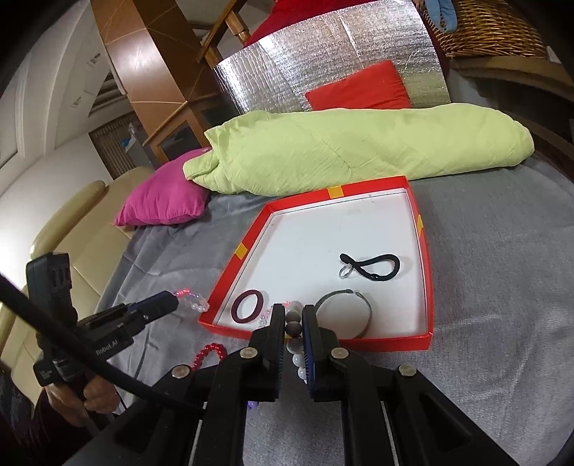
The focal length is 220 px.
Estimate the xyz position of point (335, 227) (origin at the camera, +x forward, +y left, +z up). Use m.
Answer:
(0.322, -0.066, 0.038)

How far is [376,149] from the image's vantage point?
348mm

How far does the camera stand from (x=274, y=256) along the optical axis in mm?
336

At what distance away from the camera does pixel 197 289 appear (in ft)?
1.223

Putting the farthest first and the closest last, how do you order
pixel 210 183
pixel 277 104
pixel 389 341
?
pixel 277 104, pixel 210 183, pixel 389 341

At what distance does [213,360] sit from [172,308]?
0.093m

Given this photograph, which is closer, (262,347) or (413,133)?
(262,347)

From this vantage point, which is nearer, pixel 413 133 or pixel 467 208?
pixel 467 208

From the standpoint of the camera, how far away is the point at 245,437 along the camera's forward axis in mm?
154

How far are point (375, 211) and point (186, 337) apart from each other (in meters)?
0.342

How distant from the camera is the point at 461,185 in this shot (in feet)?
0.906

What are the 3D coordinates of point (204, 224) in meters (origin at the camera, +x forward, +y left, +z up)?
(0.643, 0.268, 0.089)

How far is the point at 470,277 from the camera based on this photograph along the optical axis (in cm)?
17.2

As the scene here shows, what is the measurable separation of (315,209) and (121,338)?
0.347 metres

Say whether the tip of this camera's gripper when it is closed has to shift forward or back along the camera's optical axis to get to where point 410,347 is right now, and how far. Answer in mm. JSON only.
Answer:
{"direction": "forward", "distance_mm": 21}

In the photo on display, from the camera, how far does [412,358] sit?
0.150m

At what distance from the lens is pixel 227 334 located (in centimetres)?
25.0

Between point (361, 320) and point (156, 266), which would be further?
point (156, 266)

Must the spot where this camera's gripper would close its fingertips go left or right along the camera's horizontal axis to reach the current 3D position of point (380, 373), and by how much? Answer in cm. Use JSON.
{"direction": "right", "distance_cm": 3.3}

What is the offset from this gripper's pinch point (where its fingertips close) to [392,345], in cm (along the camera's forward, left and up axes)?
(2.4, -8.1, -3.8)

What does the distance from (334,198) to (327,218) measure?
0.048 metres

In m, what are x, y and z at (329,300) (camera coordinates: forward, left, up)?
(0.229, -0.041, -0.051)

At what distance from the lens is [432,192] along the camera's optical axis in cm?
29.5

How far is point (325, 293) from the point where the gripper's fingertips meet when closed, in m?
0.117

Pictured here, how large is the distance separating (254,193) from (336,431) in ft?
1.601

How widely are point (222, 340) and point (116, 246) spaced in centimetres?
70.2

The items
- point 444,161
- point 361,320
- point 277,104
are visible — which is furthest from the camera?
point 277,104
